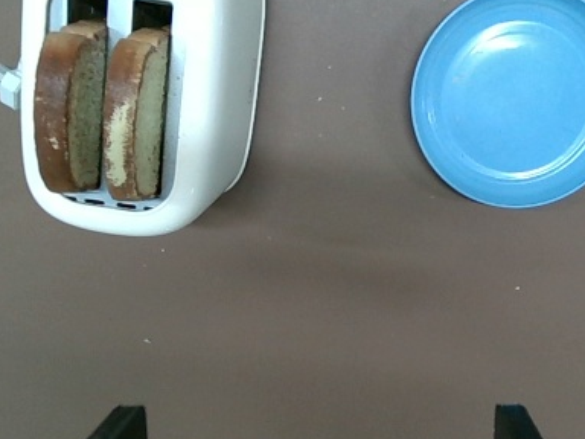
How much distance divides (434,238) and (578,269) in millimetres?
148

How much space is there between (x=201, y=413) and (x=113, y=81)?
0.418 metres

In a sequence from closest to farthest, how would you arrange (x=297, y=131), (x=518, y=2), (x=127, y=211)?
(x=127, y=211) → (x=518, y=2) → (x=297, y=131)

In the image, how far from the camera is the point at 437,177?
54.9cm

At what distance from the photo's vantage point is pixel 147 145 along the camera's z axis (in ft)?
1.239

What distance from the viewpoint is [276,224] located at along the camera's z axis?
0.580m

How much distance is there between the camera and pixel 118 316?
0.625 meters

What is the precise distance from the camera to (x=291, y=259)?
58.8cm

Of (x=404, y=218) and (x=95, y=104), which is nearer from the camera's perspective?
(x=95, y=104)

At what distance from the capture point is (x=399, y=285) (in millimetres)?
584

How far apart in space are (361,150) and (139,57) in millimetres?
258

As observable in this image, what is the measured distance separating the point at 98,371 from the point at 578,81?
55.6cm

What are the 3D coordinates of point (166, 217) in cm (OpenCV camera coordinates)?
(-8.5, -0.2, 41.7)

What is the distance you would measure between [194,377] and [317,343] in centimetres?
13.5

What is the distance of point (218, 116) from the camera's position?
0.411m

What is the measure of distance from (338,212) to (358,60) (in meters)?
0.145

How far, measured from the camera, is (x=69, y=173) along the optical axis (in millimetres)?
372

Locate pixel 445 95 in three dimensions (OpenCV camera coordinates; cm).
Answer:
(13.8, -11.2, 51.8)

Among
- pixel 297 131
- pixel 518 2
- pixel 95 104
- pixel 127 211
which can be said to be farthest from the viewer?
pixel 297 131

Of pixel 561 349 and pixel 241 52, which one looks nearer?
pixel 241 52

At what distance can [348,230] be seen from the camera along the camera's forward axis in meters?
0.574

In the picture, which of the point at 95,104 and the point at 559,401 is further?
the point at 559,401

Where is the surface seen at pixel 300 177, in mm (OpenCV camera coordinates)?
(9, -40, 564)
